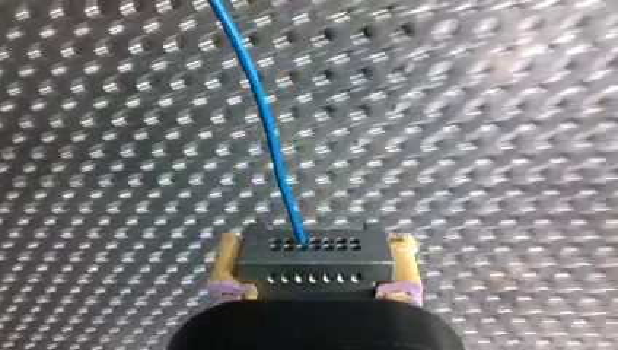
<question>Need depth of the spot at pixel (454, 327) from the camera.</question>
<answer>0.303 metres, roughly.</answer>
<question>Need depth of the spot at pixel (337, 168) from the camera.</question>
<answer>0.253 metres, roughly.</answer>
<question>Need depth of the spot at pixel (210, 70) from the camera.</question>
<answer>0.250 metres, roughly.</answer>
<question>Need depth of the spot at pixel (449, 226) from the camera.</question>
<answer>0.261 metres, roughly.</answer>
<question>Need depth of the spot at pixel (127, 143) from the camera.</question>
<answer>0.277 metres, roughly.</answer>
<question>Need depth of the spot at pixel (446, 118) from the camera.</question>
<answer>0.231 metres, roughly.</answer>
